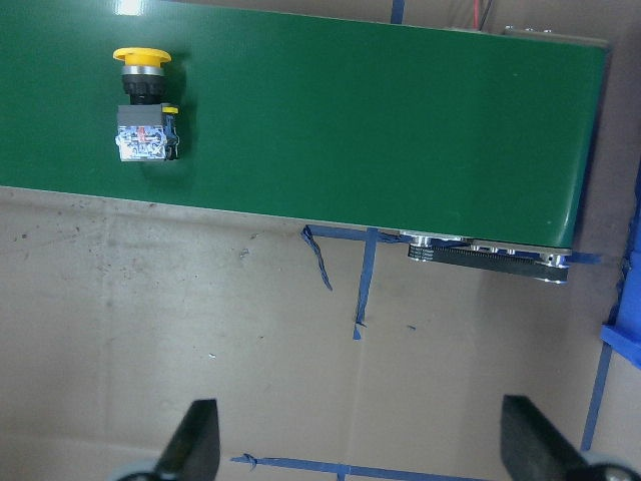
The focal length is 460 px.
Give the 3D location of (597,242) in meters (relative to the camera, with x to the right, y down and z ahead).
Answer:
(0.252, 0.004, 0.429)

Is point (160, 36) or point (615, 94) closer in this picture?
point (160, 36)

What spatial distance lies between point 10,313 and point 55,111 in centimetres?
22.5

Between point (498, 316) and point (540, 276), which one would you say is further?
point (498, 316)

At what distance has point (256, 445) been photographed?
47.1 cm

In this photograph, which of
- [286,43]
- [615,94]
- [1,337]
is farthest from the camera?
[1,337]

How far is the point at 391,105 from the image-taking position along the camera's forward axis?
349 mm

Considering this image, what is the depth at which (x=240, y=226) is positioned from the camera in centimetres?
43.8

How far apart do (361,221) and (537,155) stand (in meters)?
0.143

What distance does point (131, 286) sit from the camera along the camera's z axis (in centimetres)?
45.0

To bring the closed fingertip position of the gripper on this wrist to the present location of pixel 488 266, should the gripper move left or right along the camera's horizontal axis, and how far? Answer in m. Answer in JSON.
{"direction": "right", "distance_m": 0.120}

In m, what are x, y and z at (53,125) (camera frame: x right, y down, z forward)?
(-0.213, -0.087, 0.360)

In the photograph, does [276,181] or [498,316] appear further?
[498,316]

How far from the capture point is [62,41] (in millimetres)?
351

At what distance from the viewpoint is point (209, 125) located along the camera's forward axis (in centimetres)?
35.6

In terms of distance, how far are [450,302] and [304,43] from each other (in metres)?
0.265

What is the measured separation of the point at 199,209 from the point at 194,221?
12mm

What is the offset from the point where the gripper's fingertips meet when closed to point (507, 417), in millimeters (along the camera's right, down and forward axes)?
(44, -6, -20)

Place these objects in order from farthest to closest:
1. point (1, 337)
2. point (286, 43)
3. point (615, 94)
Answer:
point (1, 337)
point (615, 94)
point (286, 43)

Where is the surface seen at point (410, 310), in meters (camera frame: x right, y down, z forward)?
(0.080, 0.070, 0.445)

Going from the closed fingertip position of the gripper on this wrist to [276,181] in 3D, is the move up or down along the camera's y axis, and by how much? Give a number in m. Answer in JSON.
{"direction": "up", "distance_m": 0.103}

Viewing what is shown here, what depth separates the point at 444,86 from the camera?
0.346 metres

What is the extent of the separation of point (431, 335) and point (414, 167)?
0.178 meters

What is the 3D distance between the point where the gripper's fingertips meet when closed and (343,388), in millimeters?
312

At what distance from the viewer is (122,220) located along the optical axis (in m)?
0.440

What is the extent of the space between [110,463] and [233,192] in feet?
1.087

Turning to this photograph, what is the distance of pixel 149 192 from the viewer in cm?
36.4
